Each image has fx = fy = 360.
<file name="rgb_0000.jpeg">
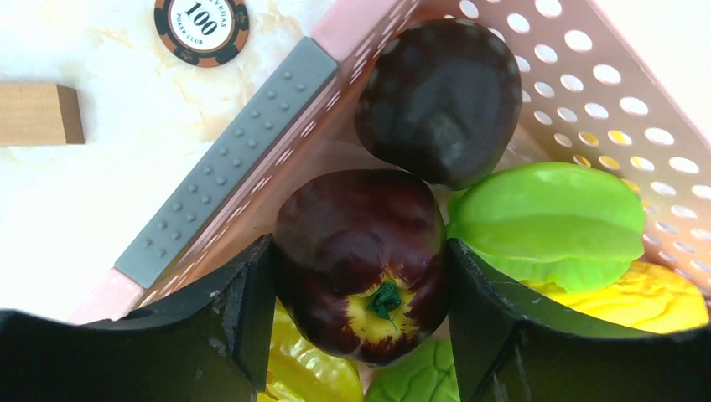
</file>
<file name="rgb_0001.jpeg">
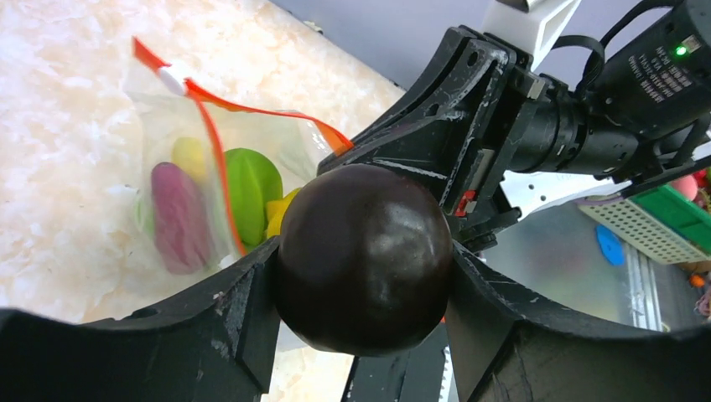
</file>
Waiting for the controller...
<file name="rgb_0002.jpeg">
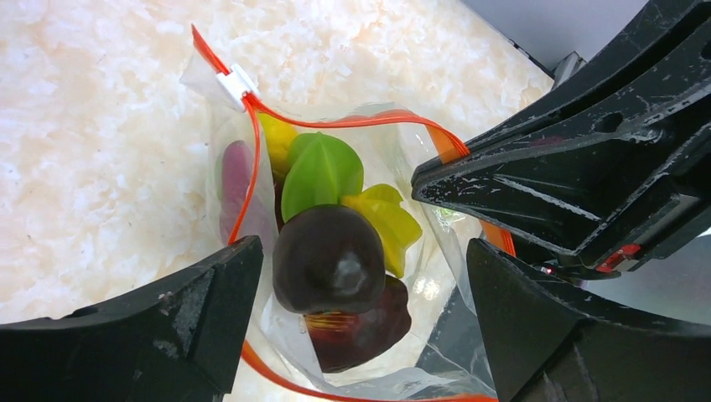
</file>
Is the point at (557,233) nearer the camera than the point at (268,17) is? yes
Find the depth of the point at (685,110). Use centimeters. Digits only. 11.9
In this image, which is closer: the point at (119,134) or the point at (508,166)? point at (508,166)
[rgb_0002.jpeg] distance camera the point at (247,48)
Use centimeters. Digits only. 39.5
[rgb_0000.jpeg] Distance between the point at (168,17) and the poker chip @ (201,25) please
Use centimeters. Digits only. 1.4
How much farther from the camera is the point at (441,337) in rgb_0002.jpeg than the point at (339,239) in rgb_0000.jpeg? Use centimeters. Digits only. 28.2
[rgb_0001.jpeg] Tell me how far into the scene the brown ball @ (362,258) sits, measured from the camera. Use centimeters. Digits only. 10.2
